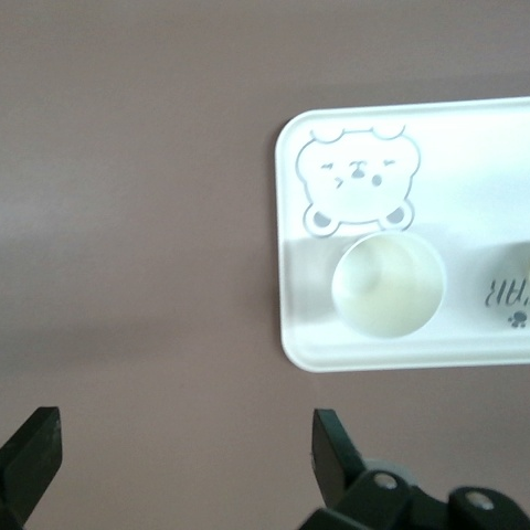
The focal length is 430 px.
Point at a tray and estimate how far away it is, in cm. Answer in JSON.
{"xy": [475, 145], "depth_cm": 35.2}
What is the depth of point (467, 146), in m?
0.35
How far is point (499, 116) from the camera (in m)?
0.35
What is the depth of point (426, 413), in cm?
39.0
